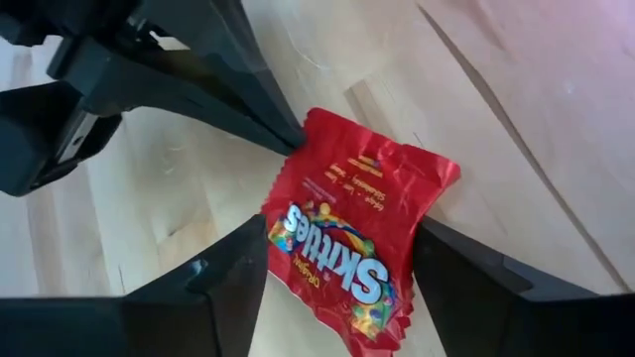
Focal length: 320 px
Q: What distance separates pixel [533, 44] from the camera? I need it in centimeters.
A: About 11.2 centimeters from the camera.
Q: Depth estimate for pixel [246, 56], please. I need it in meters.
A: 0.124 meters, roughly.
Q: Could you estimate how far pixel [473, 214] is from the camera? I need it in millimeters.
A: Approximately 113 millimeters.
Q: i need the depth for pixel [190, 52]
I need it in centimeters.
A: Roughly 14.1 centimeters.
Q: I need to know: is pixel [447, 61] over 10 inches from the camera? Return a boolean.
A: False
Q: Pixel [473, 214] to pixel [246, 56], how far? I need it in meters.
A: I'd say 0.102 meters.
